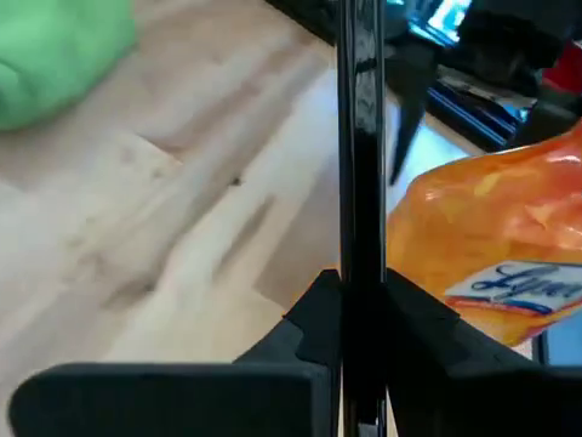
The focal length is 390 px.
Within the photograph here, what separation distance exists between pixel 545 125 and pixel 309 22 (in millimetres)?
372

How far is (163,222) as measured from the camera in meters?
0.26

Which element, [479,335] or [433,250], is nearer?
[479,335]

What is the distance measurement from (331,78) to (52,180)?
33.3cm

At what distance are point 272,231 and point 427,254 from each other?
12.7 cm

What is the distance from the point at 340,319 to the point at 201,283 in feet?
0.59

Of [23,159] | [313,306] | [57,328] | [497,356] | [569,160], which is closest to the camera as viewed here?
[497,356]

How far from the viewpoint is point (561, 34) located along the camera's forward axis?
0.580ft

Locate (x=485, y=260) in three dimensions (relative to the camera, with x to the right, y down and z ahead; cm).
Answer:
(9.3, 2.0, 18.2)

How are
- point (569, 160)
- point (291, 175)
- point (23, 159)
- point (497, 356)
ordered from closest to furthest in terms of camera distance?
point (497, 356) < point (569, 160) < point (23, 159) < point (291, 175)

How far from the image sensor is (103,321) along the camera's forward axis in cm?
21.0

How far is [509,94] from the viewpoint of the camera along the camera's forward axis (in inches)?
8.90

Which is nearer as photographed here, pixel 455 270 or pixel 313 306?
pixel 313 306

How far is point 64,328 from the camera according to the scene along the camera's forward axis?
0.660ft

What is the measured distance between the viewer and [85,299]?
0.698ft

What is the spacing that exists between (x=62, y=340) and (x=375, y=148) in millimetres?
188

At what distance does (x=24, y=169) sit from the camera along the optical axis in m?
0.24

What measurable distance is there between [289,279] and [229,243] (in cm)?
4.8

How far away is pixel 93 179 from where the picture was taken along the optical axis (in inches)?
10.13

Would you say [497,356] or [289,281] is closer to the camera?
[497,356]

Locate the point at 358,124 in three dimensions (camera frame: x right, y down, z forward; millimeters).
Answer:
(15, -20, 84)

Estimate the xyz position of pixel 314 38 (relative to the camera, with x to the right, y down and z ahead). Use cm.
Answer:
(3.2, -23.9, 52.1)

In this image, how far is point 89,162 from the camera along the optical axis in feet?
0.86
